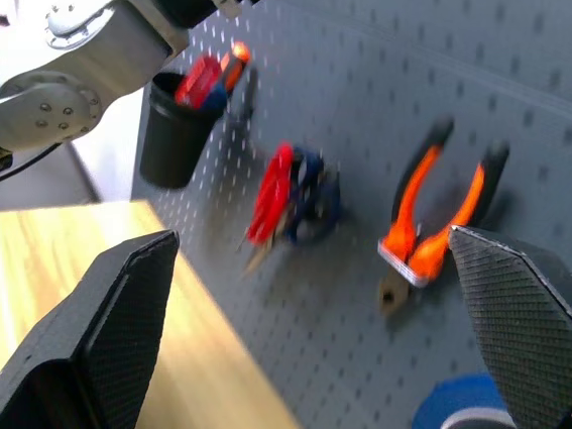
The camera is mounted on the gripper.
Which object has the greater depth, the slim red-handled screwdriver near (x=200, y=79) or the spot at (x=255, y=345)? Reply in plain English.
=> Between the slim red-handled screwdriver near (x=200, y=79) and the spot at (x=255, y=345), the object deeper in the scene is the spot at (x=255, y=345).
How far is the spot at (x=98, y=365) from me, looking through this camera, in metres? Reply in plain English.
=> The depth of the spot at (x=98, y=365) is 0.062 metres.
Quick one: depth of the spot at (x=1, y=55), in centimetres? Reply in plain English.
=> In this image, the depth of the spot at (x=1, y=55) is roughly 22.6 centimetres.
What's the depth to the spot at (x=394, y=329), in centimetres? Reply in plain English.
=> In this image, the depth of the spot at (x=394, y=329) is roughly 33.2 centimetres.
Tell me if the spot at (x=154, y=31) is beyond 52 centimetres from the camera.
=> No.
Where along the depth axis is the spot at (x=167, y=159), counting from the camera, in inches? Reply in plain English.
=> In camera coordinates, the spot at (x=167, y=159) has a depth of 17.4 inches.
